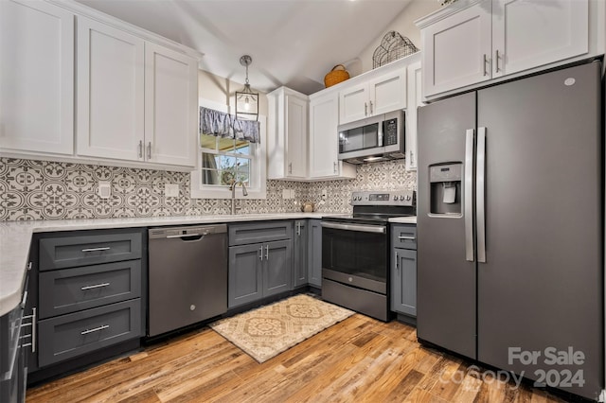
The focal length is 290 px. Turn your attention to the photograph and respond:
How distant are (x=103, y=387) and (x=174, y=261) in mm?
823

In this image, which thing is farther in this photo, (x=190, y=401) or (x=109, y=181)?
(x=109, y=181)

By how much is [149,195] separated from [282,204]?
1.66m

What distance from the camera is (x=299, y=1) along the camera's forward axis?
2.82 metres

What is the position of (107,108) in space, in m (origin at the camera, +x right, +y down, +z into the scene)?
(-1.44, -0.69, 2.16)

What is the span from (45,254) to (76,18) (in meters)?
1.60

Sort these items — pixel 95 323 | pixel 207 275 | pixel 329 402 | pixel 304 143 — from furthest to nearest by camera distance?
pixel 304 143 > pixel 207 275 > pixel 95 323 > pixel 329 402

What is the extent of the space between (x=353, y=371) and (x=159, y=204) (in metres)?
2.16

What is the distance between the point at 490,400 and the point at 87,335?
2.38 meters

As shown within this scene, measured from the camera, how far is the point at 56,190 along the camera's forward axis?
2.21 meters

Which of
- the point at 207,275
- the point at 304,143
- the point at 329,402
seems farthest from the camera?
the point at 304,143

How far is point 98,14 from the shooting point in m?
2.09

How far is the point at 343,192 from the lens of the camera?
374cm

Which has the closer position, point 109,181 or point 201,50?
point 109,181

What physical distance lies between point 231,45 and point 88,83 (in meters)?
1.41

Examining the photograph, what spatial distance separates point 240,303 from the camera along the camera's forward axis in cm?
265

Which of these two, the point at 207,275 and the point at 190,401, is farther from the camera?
the point at 207,275

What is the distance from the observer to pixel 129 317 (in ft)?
6.57

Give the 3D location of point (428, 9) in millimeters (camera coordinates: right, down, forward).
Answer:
(1325, -2025, 3104)

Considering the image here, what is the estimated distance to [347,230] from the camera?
2.83 metres

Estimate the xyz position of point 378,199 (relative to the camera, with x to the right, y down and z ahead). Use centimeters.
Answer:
(78, -2, 305)

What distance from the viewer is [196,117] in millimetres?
2656

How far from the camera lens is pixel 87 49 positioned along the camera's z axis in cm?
206
